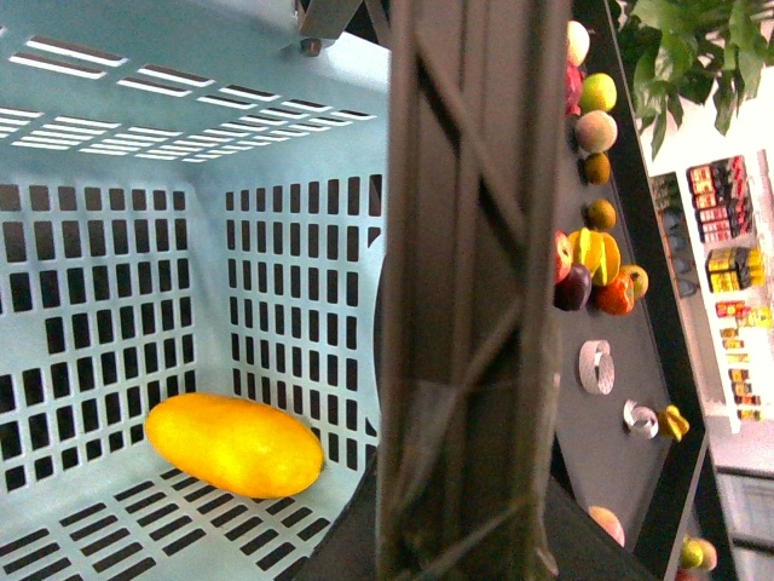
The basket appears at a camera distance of 32 cm.
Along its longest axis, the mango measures 13 cm.
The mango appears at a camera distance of 30 cm.
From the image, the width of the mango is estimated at 6 cm.
